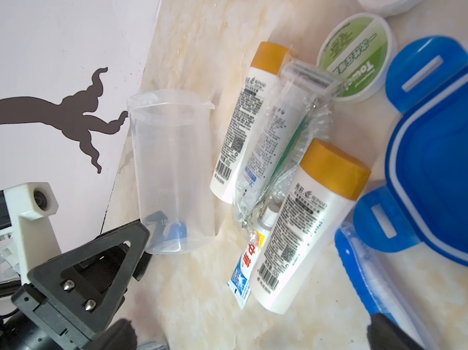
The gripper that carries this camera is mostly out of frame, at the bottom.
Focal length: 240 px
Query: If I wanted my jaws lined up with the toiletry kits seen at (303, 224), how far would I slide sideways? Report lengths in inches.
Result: right: 1.3 in
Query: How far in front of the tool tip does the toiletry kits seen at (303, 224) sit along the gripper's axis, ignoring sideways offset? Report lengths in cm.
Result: approx. 7.4 cm
